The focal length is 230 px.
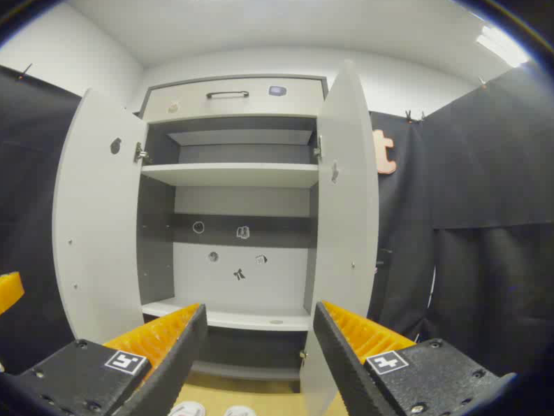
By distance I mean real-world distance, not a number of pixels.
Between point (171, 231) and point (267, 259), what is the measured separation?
364mm

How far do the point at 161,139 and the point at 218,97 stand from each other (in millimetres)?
247

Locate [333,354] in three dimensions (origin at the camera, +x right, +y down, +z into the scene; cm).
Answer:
(3.3, 8.9, 9.3)

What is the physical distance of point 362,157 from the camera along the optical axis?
0.27 meters

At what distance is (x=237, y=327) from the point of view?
486 mm

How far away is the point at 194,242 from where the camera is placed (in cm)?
75.8

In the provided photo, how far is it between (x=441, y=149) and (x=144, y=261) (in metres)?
1.39

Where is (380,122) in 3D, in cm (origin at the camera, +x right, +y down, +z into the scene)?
(60.5, -56.4, 110.7)

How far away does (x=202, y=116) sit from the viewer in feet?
1.72

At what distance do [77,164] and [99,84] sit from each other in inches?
61.96

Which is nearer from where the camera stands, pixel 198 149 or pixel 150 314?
pixel 150 314

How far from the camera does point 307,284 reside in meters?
0.70

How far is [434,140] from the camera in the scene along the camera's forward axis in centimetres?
94.2

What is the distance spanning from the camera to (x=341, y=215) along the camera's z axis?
1.184ft

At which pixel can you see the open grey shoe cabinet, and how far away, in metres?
(234,172), 0.576 metres

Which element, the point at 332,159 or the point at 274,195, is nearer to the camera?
the point at 332,159

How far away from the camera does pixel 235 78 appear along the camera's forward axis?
21.28 inches

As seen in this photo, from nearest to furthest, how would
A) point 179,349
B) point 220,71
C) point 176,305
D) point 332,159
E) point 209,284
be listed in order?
point 179,349 → point 332,159 → point 176,305 → point 209,284 → point 220,71
